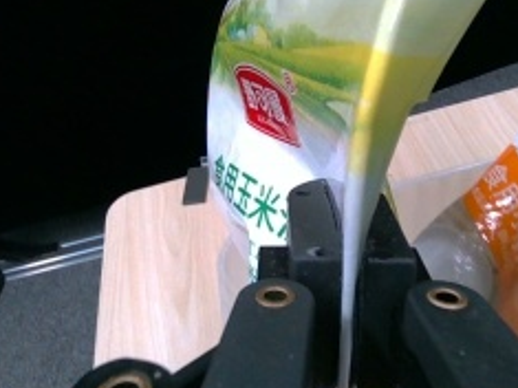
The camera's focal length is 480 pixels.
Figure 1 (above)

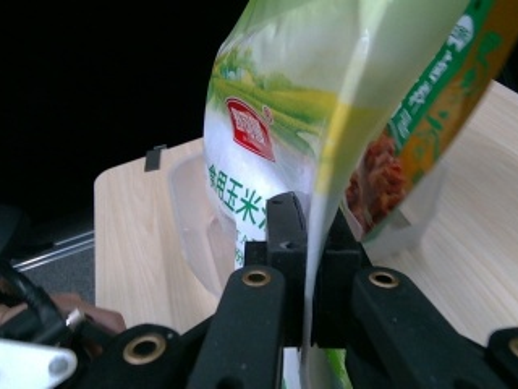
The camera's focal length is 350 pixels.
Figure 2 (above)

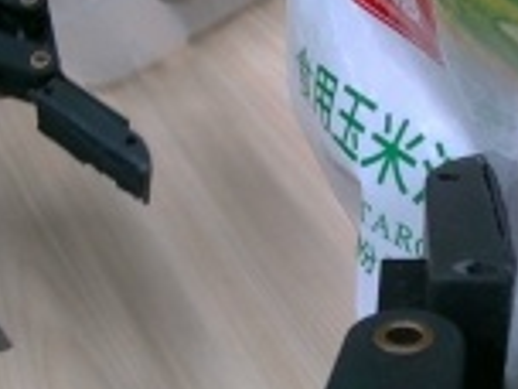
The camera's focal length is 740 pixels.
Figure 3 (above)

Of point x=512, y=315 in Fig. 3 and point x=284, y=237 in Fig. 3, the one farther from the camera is point x=284, y=237 in Fig. 3.
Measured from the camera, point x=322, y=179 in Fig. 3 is 31.4 cm away.
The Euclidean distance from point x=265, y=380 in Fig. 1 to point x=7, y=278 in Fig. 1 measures 142.0 cm.
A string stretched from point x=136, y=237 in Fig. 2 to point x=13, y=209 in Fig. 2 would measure 14.5 cm.
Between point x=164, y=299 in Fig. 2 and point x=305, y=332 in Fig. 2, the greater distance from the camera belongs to point x=164, y=299 in Fig. 2.
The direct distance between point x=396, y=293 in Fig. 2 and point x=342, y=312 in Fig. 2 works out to 1.7 cm.
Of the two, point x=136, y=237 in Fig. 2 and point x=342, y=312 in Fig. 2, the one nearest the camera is point x=342, y=312 in Fig. 2.
